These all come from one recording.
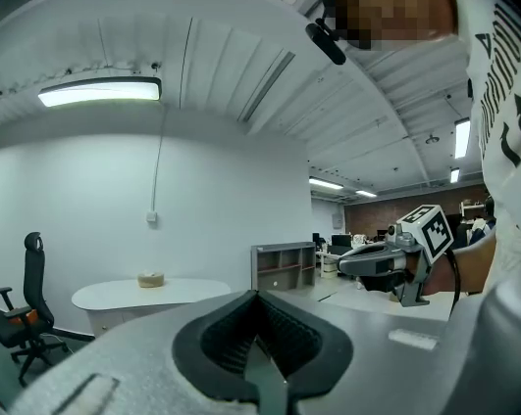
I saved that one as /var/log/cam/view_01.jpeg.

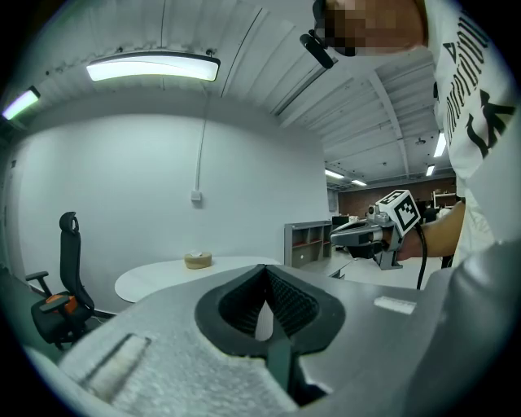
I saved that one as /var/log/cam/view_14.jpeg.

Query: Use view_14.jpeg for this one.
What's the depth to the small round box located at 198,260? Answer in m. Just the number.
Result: 0.83
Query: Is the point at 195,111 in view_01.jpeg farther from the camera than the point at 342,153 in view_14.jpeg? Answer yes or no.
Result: No.
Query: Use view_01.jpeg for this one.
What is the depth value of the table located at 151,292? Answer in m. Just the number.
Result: 0.82
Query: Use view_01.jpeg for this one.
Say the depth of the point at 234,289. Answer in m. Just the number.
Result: 1.43
